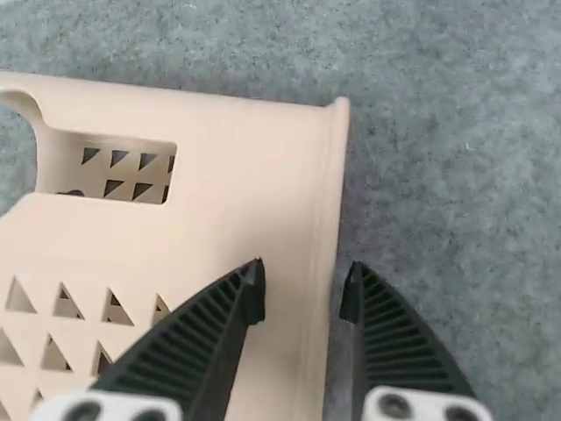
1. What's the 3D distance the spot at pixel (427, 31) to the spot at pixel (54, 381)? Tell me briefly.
Close to 208 millimeters.
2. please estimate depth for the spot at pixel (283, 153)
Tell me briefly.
Somewhere near 145 millimeters.
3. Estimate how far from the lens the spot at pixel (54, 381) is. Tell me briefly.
Its depth is about 131 millimeters.
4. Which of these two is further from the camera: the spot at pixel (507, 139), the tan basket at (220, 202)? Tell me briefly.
The spot at pixel (507, 139) is farther.
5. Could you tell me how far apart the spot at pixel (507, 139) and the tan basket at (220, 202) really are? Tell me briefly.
approx 131 millimeters
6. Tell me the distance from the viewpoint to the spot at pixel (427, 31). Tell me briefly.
Approximately 187 millimeters.
